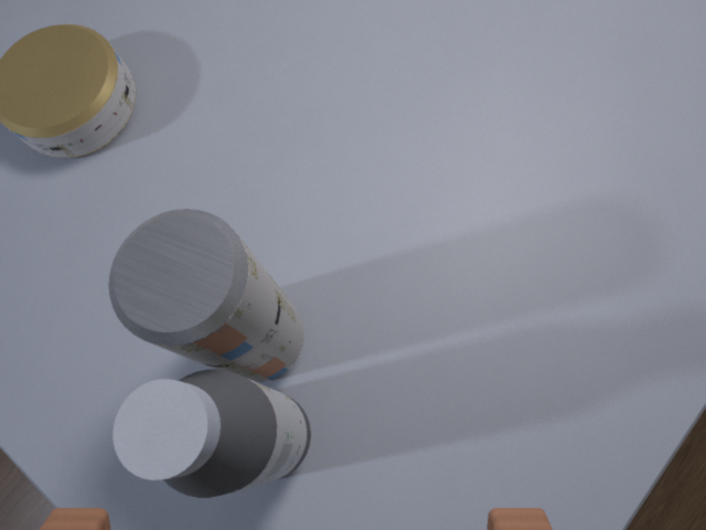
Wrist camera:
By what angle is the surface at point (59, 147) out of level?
90 deg
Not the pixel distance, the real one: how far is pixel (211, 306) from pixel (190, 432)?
4.6 cm
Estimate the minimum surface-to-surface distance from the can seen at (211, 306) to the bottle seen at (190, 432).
0.5 cm
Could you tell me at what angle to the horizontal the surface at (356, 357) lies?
0 deg
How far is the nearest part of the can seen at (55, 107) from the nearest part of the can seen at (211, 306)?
14.4 cm
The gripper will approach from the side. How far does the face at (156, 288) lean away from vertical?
90 deg
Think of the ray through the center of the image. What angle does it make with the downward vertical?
18 deg
